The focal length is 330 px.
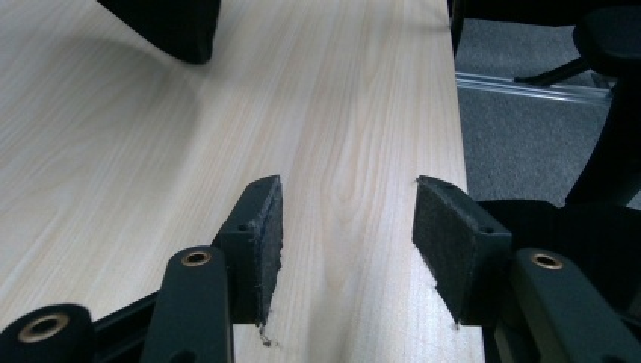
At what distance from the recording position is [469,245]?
7.3cm

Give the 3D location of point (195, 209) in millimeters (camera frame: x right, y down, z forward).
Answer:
(-71, 16, 186)

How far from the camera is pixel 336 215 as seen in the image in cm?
18.5

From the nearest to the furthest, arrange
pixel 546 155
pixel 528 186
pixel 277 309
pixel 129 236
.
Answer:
pixel 277 309
pixel 129 236
pixel 528 186
pixel 546 155

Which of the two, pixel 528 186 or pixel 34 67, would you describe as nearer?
pixel 34 67

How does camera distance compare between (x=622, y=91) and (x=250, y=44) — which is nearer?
(x=250, y=44)

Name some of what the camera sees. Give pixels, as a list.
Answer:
- cap (170, 23)

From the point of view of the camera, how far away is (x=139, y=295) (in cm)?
15.8

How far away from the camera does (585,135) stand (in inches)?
46.35

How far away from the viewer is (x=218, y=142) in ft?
0.706

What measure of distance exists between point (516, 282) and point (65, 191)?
0.747ft

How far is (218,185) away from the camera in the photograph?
196 millimetres

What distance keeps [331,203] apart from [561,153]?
4.101 feet

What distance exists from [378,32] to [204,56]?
0.504 feet

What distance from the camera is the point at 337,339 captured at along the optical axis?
148mm

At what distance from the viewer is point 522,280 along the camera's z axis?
6.4 centimetres

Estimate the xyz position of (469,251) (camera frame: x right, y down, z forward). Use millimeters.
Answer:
(33, 16, 73)

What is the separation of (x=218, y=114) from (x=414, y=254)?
0.160 metres
